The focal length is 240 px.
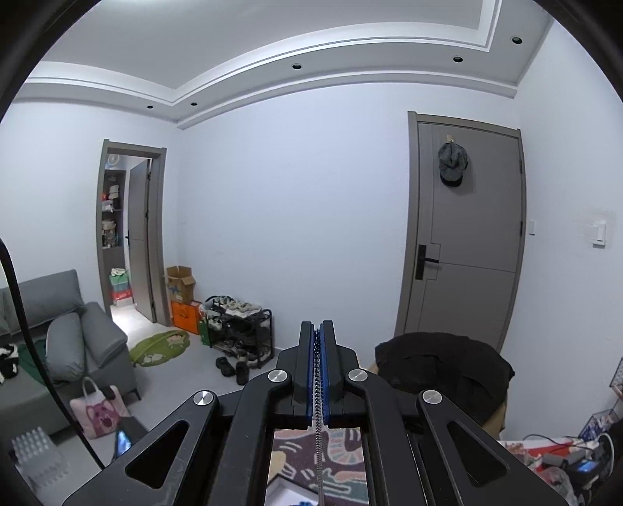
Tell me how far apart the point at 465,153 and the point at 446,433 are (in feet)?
5.56

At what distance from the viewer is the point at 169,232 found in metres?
2.34

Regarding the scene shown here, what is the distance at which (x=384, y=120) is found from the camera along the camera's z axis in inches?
56.18

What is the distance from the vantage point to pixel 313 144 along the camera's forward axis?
5.421 feet

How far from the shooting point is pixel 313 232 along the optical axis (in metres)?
1.77

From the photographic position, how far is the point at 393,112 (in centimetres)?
139.1

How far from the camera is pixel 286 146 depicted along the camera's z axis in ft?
5.69

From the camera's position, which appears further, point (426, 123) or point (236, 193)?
point (236, 193)

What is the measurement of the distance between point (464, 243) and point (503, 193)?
480 mm

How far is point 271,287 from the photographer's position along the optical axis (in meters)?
2.00

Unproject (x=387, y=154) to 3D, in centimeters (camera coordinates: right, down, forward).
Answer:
(49.7, -78.7, 147.4)

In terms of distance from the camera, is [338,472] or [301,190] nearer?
[338,472]

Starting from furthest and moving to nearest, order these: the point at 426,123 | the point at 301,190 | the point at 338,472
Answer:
1. the point at 301,190
2. the point at 426,123
3. the point at 338,472

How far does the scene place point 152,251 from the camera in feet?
7.57

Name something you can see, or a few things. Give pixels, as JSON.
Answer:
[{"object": "chain", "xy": [318, 440]}]

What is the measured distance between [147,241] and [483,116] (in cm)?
345.2

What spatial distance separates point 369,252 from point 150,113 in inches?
104.39

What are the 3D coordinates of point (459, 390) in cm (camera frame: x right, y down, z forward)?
(44.0, 37.3, 56.7)
